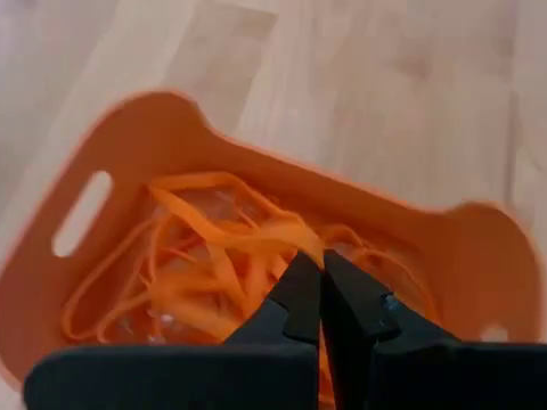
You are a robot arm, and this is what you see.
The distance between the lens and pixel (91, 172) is 13.0 cm.
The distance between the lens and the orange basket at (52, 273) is 12.6 cm.
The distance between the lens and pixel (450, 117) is 19.5 cm.
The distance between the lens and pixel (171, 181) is 16.4 cm.
